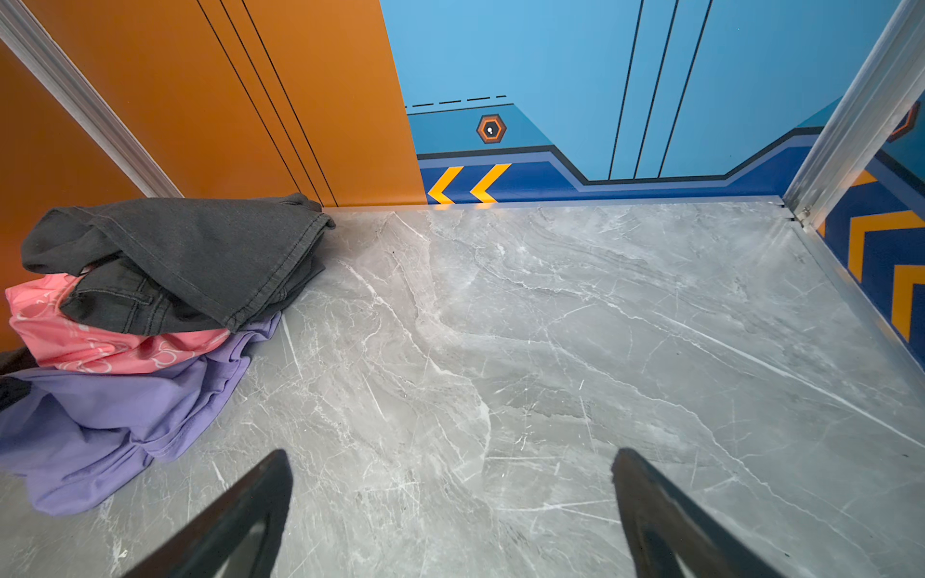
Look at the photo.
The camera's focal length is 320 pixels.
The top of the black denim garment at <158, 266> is 19.1cm above the tabletop.
